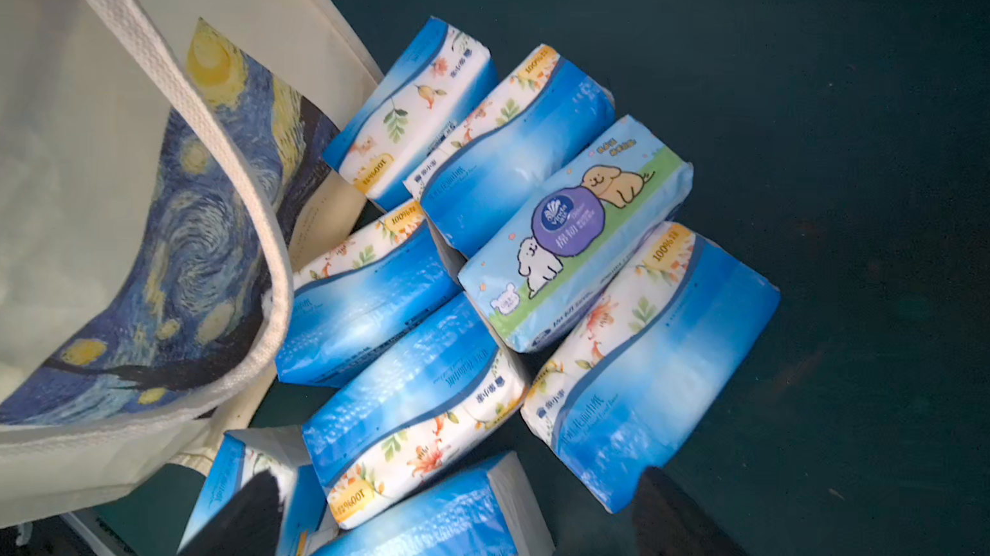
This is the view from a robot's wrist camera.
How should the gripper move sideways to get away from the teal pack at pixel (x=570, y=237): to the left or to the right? left
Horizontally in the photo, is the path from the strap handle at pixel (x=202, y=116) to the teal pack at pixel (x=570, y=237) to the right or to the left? right
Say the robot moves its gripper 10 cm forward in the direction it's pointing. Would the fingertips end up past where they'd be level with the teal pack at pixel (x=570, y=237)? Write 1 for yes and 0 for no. 0
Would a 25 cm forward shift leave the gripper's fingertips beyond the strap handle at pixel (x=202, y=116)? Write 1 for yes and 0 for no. 1
